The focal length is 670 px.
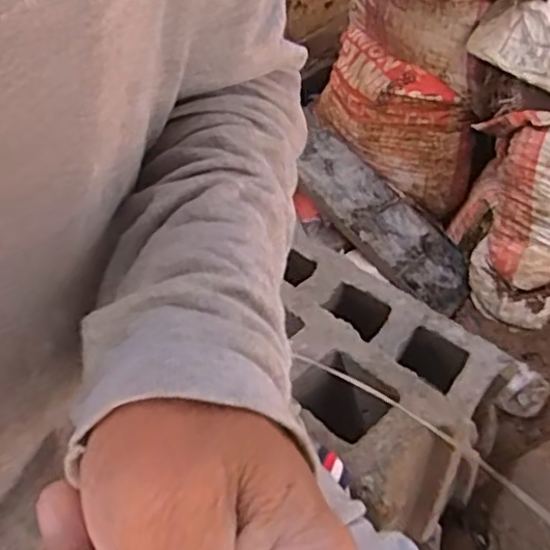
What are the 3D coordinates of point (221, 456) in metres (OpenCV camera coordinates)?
(-0.012, 0.043, 0.172)

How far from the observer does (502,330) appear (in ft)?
3.46

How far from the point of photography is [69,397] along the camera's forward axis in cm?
27.0

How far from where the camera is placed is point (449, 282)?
111.9 centimetres

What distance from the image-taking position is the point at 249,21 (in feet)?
0.98

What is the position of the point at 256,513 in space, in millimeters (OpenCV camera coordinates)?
(-3, 56, 171)

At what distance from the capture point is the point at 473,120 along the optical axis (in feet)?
3.98

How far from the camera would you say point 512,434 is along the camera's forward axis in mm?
970

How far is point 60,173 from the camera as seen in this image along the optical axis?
0.708 feet

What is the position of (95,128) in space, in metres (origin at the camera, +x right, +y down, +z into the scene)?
(-0.058, -0.050, 0.224)

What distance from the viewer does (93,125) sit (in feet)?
0.73

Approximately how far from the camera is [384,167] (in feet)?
3.97

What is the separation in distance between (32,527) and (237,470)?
0.430ft
